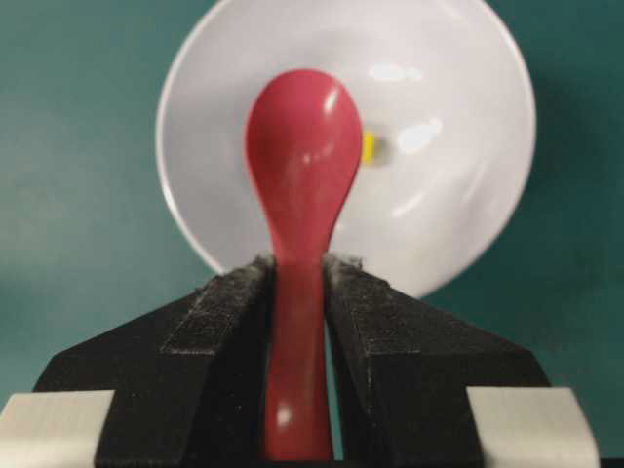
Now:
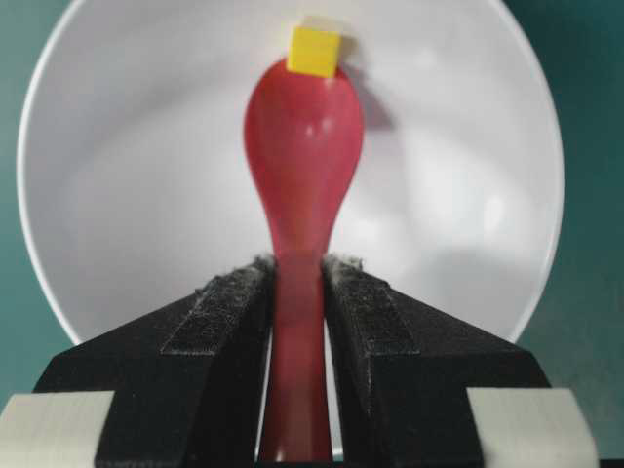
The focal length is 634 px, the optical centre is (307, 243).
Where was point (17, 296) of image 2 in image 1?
[98, 259]
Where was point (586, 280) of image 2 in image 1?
[553, 262]
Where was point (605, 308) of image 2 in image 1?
[570, 285]
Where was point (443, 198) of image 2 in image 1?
[444, 172]
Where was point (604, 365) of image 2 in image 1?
[572, 333]
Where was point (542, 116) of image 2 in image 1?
[510, 84]
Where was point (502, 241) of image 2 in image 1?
[485, 181]
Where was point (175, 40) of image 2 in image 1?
[269, 54]
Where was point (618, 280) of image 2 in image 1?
[578, 262]
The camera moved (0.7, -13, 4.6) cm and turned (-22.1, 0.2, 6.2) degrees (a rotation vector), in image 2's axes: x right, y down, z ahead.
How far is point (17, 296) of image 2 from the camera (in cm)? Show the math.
Match in image 1: (98, 259)
Lens distortion: small
Without the rotation = (98, 259) rotated by (22.1, -0.2, -6.2) degrees = (72, 30)
Shift in y = 30 − 296 = -266 px
Pixels from centre = 30 − 243 = -213 px
Depth = (focal length × move down − pixels from centre × move ahead) / shift = (634 × (-13) − (-213) × 4.6) / (-266) = (-8242 − (-979.8)) / (-266) = -7262.2 / (-266) = 27.3 cm
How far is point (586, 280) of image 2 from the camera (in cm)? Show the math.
Match in image 1: (553, 262)
Lens distortion: small
Without the rotation = (553, 262) rotated by (22.1, -0.2, -6.2) degrees = (555, -22)
Shift in y = -22 − 280 = -302 px
Pixels from centre = -22 − 243 = -265 px
Depth = (focal length × move down − pixels from centre × move ahead) / shift = (634 × (-13) − (-265) × 4.6) / (-302) = (-8242 − (-1219)) / (-302) = -7023 / (-302) = 23.3 cm
